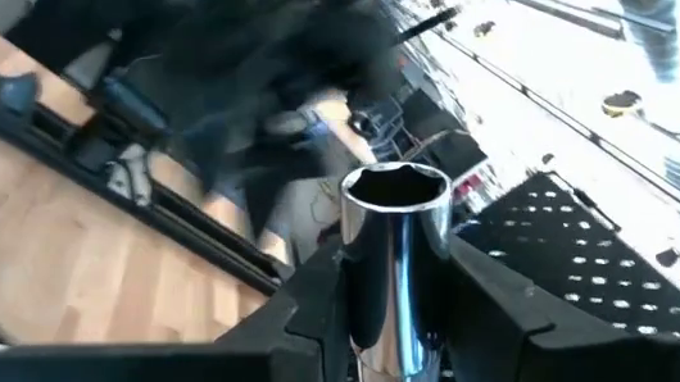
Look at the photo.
Kindly provide the distance between pixel column 255, row 335 and the shiny steel socket near column 391, row 258. Measure in cm. No need to be exact. Just the number.
Answer: 3
How long would a straight line from pixel column 513, row 40 to pixel column 529, row 130 be (cm)? No need to be exact. Just the number.
Answer: 97
How much distance separates the camera from the shiny steel socket near column 391, row 258 (cm)? No need to be exact. Just the number.
Answer: 8
Pixel column 574, row 31 or pixel column 255, row 335: which one is nearer the camera?
Answer: pixel column 255, row 335
Give me the depth of pixel column 513, row 40. Measure in cm. No need to be exact. Just the number.
Answer: 433
Pixel column 524, row 212 and pixel column 574, row 31: distance (cm)? No need to be exact. Just the number.
Answer: 428
Pixel column 524, row 212: less than 100 centimeters from camera?
Answer: yes
Give me the range from the camera to pixel column 330, row 57. Measure in cm. No need to be exact. Just the number.
Answer: 23
